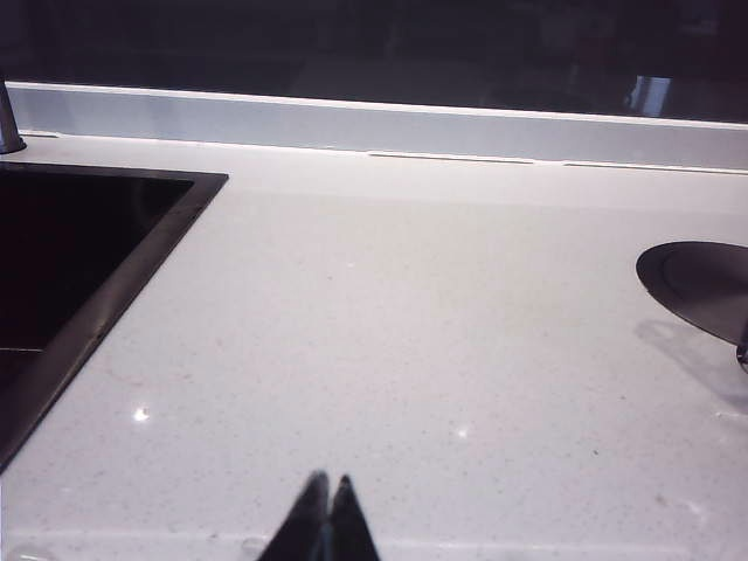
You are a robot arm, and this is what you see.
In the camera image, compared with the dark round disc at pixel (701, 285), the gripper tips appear lower.
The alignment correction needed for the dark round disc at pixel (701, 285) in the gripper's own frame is 23 cm right and 11 cm down.
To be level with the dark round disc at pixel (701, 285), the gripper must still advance 27 cm.
